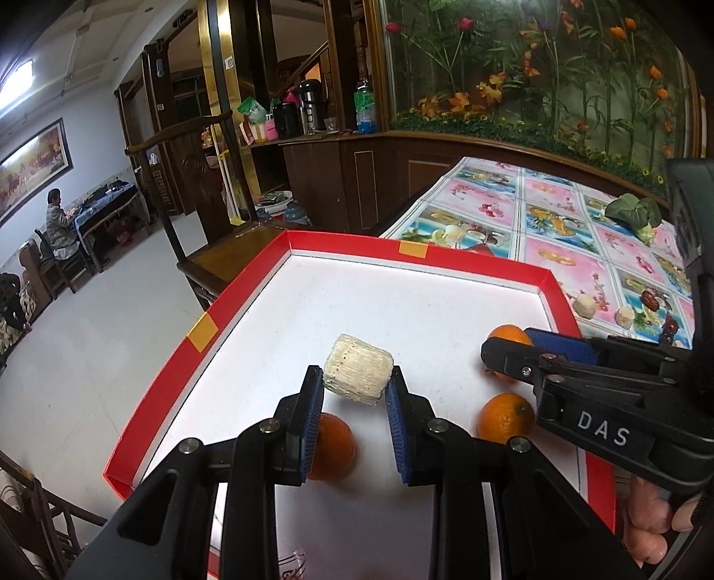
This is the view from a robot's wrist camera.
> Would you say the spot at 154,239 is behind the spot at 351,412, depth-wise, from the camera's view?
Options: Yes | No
Yes
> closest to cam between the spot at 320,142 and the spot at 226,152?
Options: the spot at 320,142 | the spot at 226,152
the spot at 320,142
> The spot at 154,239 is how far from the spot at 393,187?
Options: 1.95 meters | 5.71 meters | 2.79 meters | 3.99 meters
2.79 meters
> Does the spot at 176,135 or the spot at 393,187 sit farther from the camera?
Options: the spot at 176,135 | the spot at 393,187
the spot at 393,187
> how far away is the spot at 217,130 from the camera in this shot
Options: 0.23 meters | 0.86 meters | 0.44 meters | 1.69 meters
1.69 meters
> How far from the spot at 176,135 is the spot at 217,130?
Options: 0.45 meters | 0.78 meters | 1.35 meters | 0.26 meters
1.35 meters
